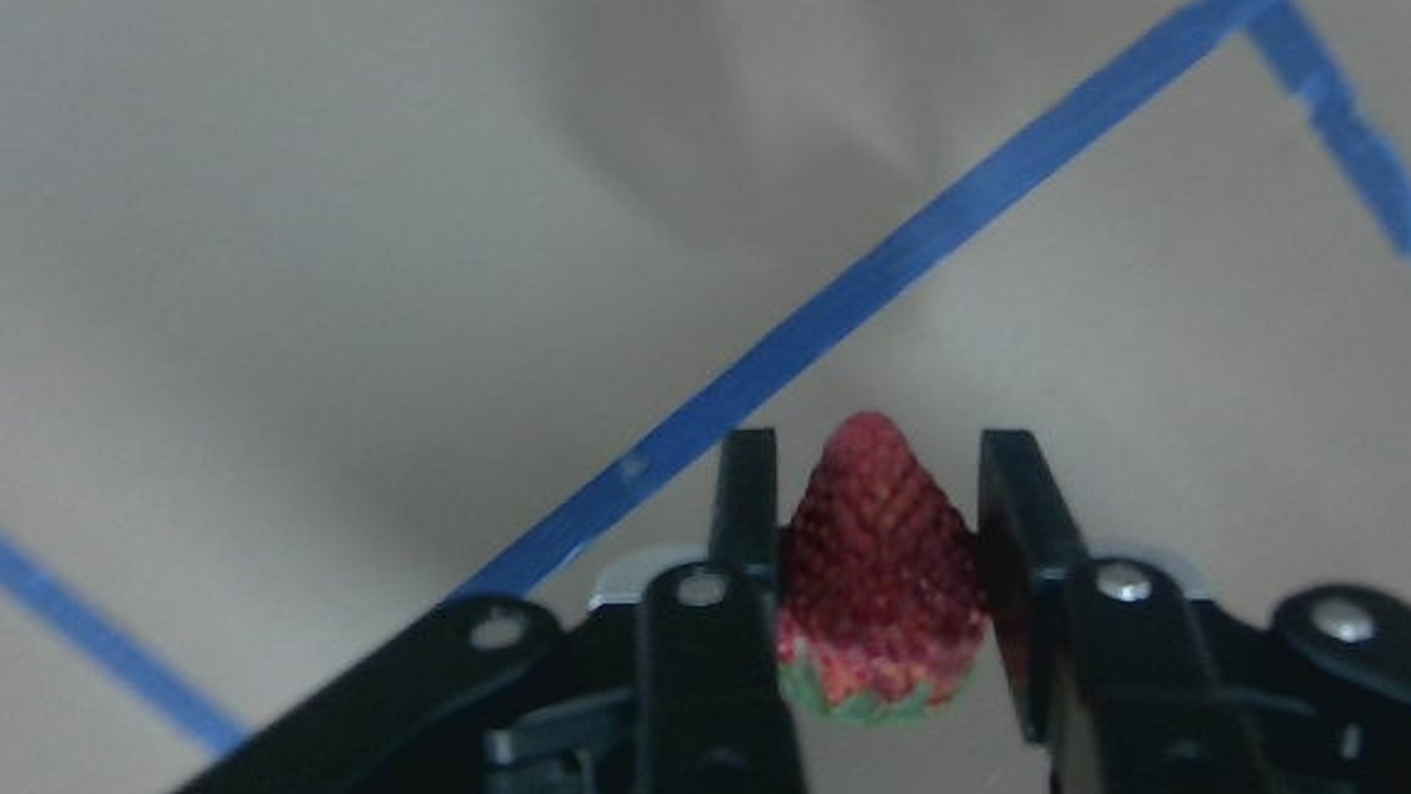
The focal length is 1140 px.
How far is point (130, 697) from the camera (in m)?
0.217
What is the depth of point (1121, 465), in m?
0.217
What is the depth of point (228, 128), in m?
0.188
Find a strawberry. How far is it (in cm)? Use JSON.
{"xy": [882, 619], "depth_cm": 14.2}
